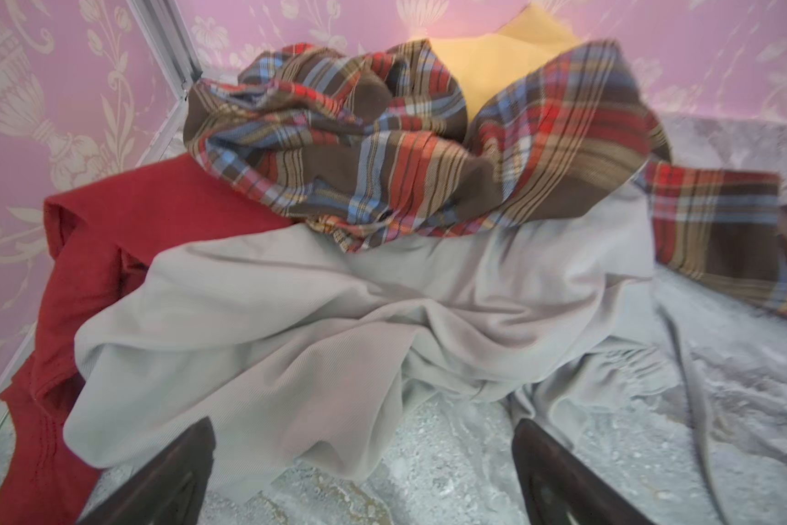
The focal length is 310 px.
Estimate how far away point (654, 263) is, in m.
0.285
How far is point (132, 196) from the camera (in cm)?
19.8
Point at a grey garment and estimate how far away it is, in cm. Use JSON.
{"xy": [276, 335], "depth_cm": 18.7}
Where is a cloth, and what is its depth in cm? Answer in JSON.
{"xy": [114, 222], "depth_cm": 19.0}
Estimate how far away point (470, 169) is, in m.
0.193
